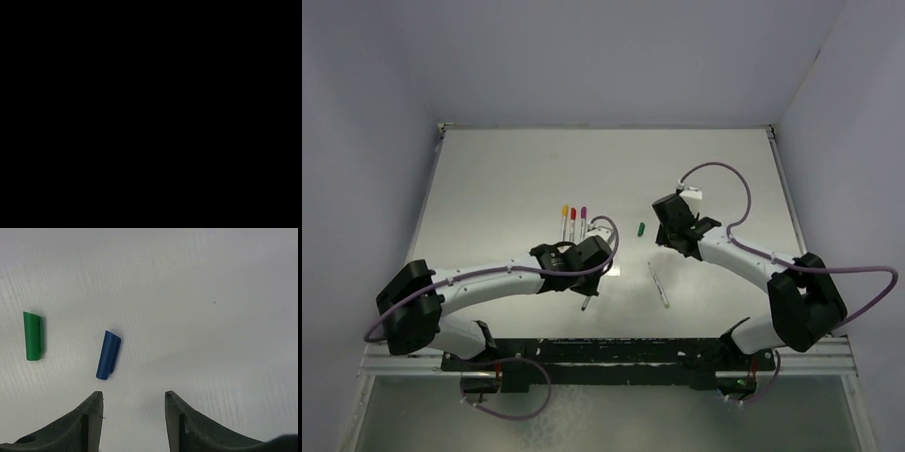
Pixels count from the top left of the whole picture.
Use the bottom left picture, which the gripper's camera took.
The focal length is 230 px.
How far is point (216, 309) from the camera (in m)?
0.193
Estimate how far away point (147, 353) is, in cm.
20.2
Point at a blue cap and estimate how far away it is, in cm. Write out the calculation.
Position in the image: (108, 354)
Endpoints: (104, 379), (113, 334)
Apparent size = √((113 − 104)² + (379 − 334)²) = 46 px
Physical size ≈ 4.0 cm
Depth = focal length × physical size / apparent size = 230 × 4.0 / 46 = 20.0 cm
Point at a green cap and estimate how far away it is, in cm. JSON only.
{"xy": [34, 335], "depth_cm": 19.5}
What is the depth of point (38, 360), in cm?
20.8
